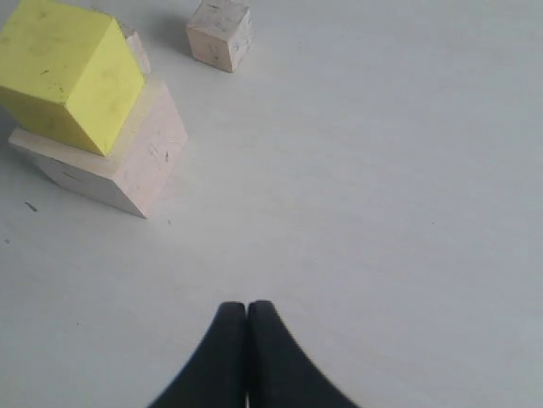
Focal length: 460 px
**A guess about which side of the smallest cube at (220, 32) the yellow cube at (59, 66) is on turned out correct. Which side was guessed, left or right?**
left

**Sorting objects by depth in ascending order, with depth measured from the camera, which comes last, the smallest cube at (220, 32) or the yellow cube at (59, 66)?**
the smallest cube

**Suppose the image is mirrored across its vertical midline. Is the yellow cube at (59, 66) then right or left of centre?**
right

**If they were matching objects, which would take up fewer pixels in this wrist-camera shot, the smallest cube at (220, 32) or the yellow cube at (59, 66)?**
the smallest cube

